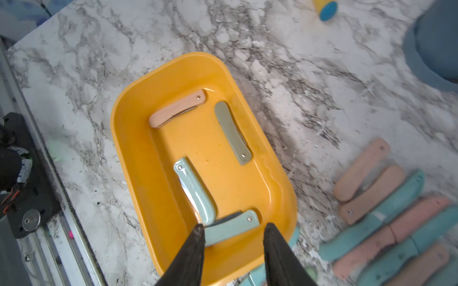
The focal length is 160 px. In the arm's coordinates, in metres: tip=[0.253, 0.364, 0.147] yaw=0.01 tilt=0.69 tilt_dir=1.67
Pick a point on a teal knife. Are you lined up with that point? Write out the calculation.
Teal knife: at (237, 224)
Spot straight below the gripper: (237, 203)
Error right in the image: about 0.001 m
Error up in the image: about -0.024 m
Image right, in the arm's axes = (cos(yaw), sin(yaw)) = (cos(0.01), sin(0.01)) = (1.000, 0.010)
Image up, in the arm's axes = (-sin(yaw), cos(yaw)) = (-0.010, 1.000)
Move = error right * image right + error up * image up = 0.001 * (1.000, 0.010) + (-0.024) * (-0.010, 1.000) = (0.001, -0.024) m
Goal = tip + move = (0.253, 0.364) + (0.001, -0.024) = (0.254, 0.340) m
Distance to move = sqrt(0.001^2 + (-0.024)^2) = 0.024 m
Lined up (within 0.02 m)? 0.024 >= 0.02, so no
